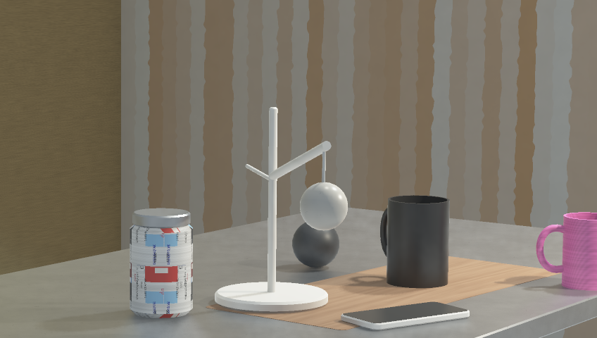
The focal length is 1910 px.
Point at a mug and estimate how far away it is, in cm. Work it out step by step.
Location: (574, 251)
Opposite edges: (566, 214), (566, 286)
Apparent size = 286 - 214 = 72 px
Real size ≈ 9.7 cm
Distance = focal length * real size / apparent size = 1910 * 9.7 / 72 = 257.3 cm
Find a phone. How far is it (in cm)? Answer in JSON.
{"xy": [405, 315], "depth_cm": 230.4}
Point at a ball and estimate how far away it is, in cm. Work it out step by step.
Location: (324, 206)
Opposite edges: (300, 206), (347, 206)
Apparent size = 347 - 300 = 47 px
Real size ≈ 5.5 cm
Distance = focal length * real size / apparent size = 1910 * 5.5 / 47 = 223.5 cm
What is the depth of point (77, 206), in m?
6.590
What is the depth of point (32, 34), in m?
6.321
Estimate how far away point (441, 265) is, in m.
2.540
